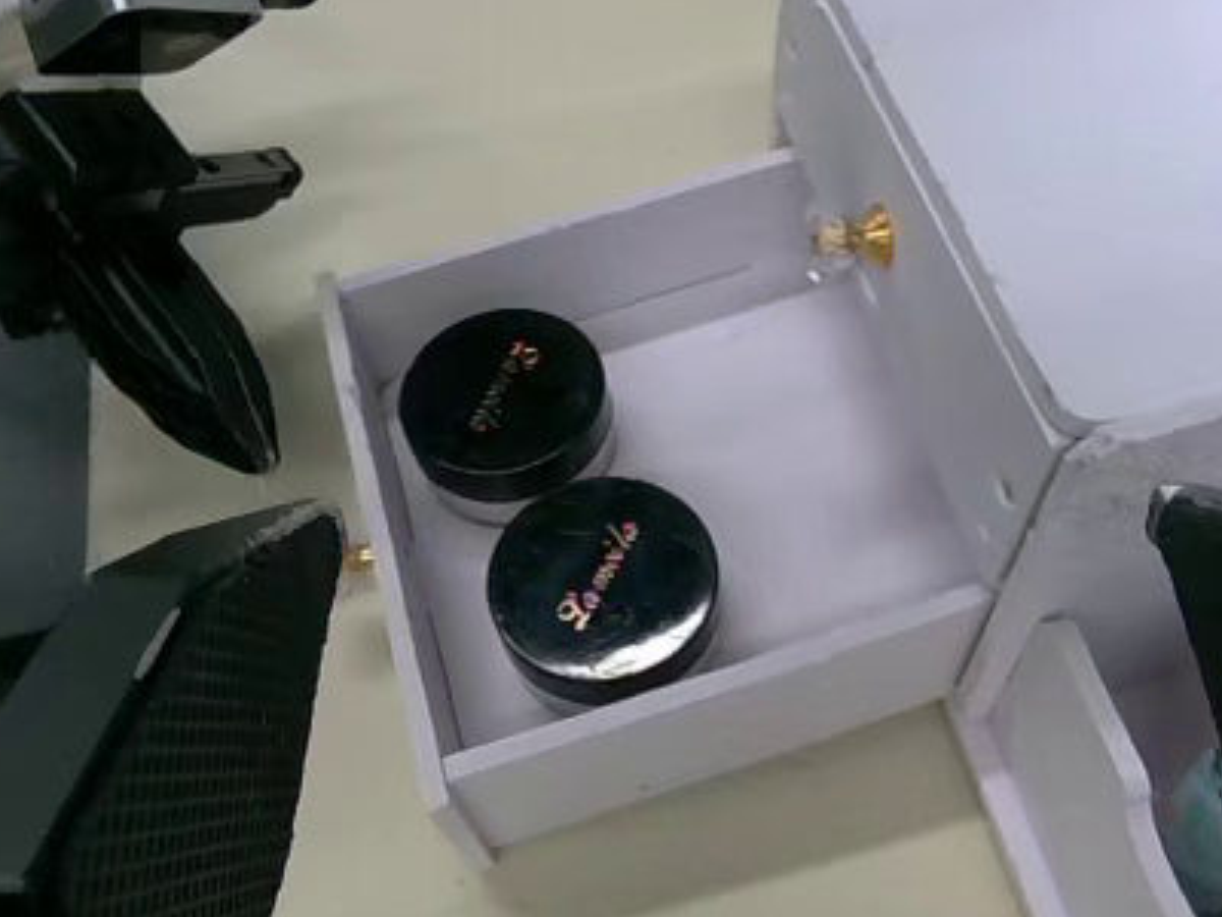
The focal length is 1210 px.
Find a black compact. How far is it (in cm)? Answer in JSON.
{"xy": [606, 570], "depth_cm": 27.5}
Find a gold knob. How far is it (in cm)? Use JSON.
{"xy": [863, 239], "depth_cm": 26.2}
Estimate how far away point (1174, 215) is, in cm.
22.2
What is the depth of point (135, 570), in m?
0.08
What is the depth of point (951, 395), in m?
0.24
